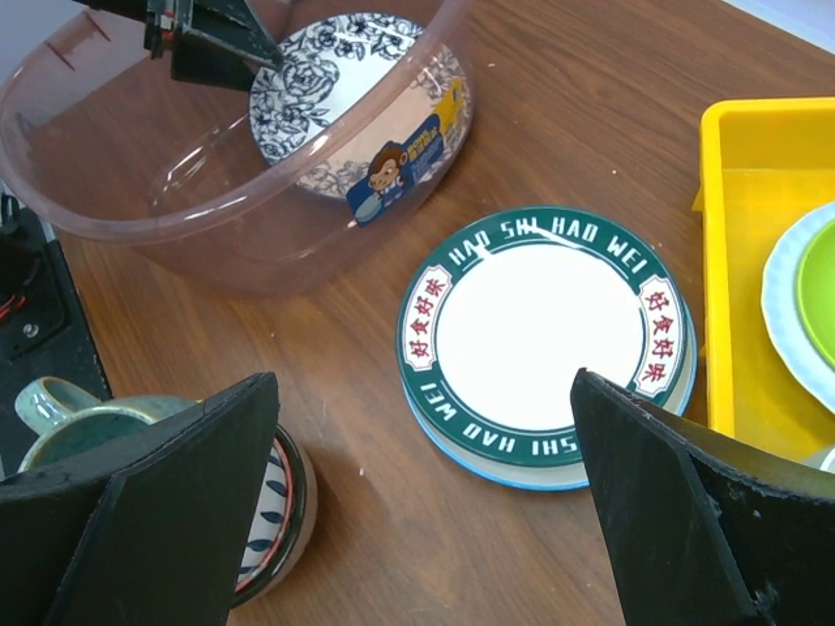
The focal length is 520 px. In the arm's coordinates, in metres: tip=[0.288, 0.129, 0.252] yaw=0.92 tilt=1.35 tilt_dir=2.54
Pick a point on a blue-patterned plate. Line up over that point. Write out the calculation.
Blue-patterned plate: at (806, 365)
Spot straight below the gripper: (501, 498)
Offset right in the image: about 0.195 m
Offset up in the image: about 0.066 m
Image right, in the arm's axes = (cos(yaw), sin(yaw)) = (cos(0.92), sin(0.92)) = (0.606, 0.796)
Image up, in the arm's axes = (-sin(yaw), cos(yaw)) = (-0.796, 0.606)
Move = offset right * image right + offset up * image up = 0.195 * (0.606, 0.796) + 0.066 * (-0.796, 0.606) = (0.066, 0.195) m
New position = tip + move = (0.288, 0.129) + (0.066, 0.195) = (0.354, 0.324) m
Length of the move = sqrt(0.066^2 + 0.195^2) = 0.206 m
Lined up before the move (within 0.02 m)? 0.206 >= 0.02, so no
